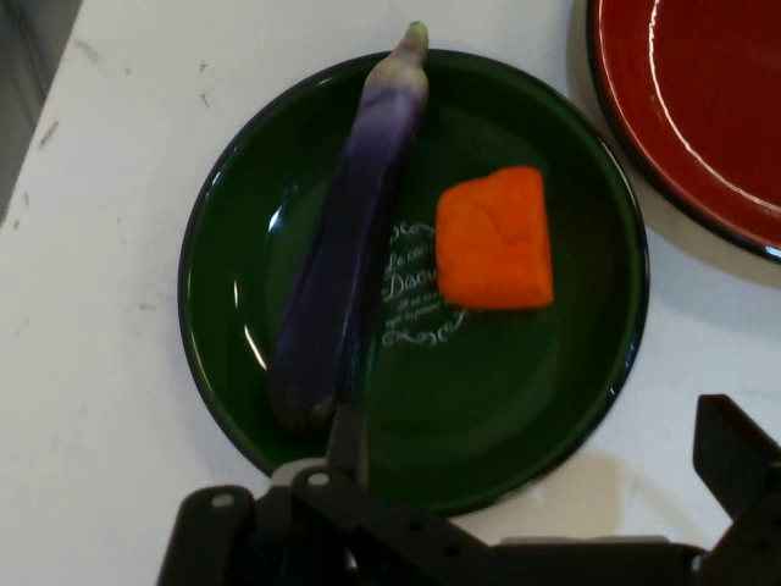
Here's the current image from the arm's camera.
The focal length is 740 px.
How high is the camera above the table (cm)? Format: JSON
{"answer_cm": 36.8}
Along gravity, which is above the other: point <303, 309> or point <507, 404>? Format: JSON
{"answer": "point <303, 309>"}
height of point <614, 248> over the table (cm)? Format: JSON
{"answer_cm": 2.3}
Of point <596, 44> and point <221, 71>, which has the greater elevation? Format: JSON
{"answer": "point <596, 44>"}
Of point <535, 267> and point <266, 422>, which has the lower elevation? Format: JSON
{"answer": "point <266, 422>"}
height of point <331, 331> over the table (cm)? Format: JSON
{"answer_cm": 4.1}
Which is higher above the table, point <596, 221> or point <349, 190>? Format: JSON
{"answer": "point <349, 190>"}
